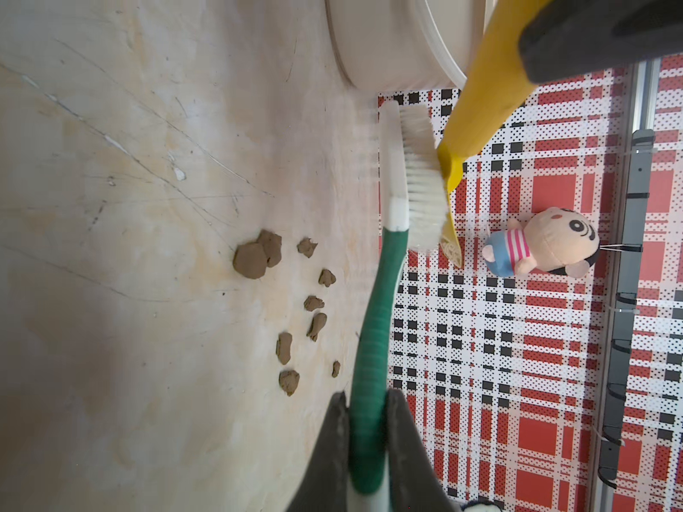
camera-to-green-and-white brush at x=378, y=310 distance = 9.8cm
Euclidean distance the point at x=325, y=80 to the point at x=110, y=79 = 25.2cm
closer one (the point at x=190, y=326, the point at x=417, y=350) = The point at x=190, y=326
